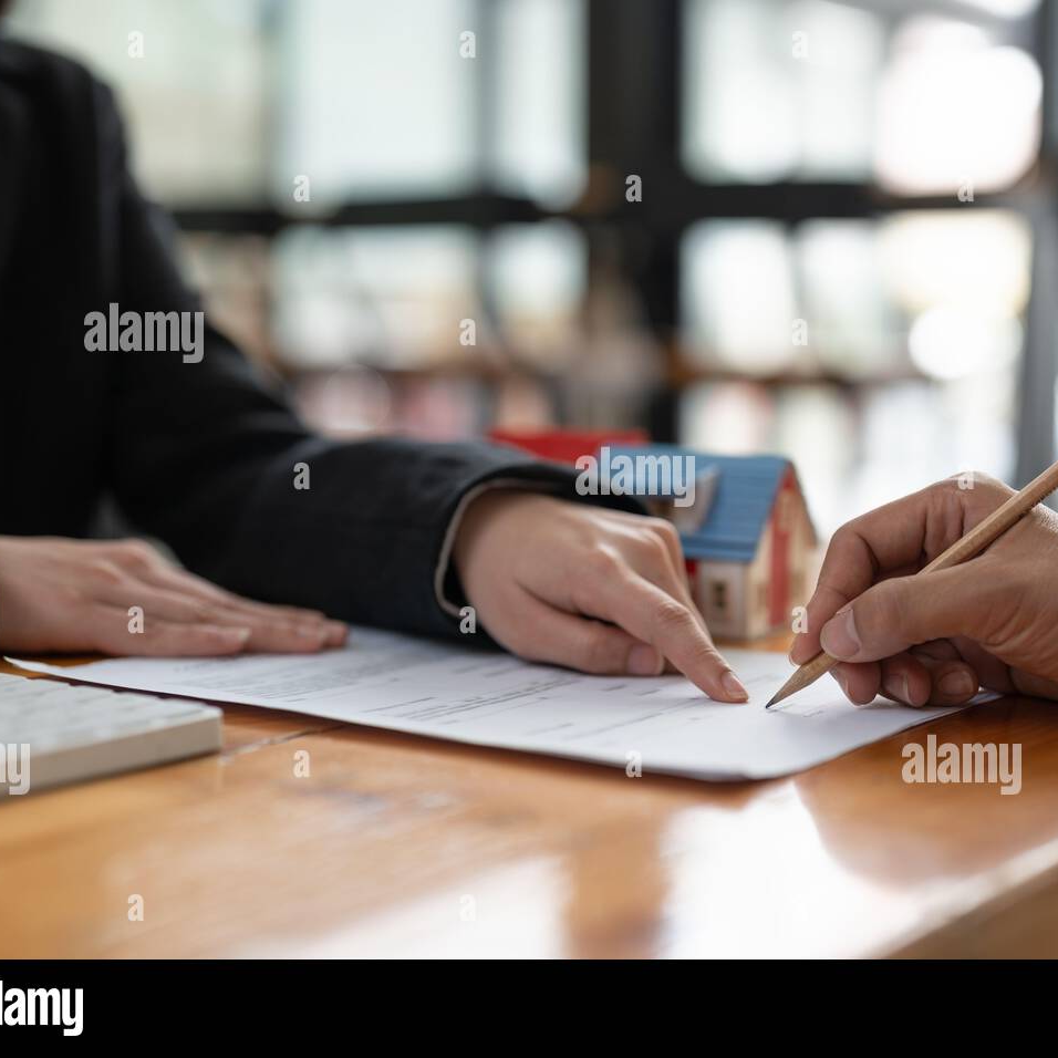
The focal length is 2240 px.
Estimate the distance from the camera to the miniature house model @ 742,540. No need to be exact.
About 822 mm
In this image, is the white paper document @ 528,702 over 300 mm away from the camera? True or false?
True
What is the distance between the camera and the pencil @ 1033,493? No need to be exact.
About 662 mm
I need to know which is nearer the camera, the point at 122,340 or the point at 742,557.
The point at 742,557
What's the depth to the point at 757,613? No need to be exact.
About 821 mm
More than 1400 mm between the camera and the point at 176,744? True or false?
False
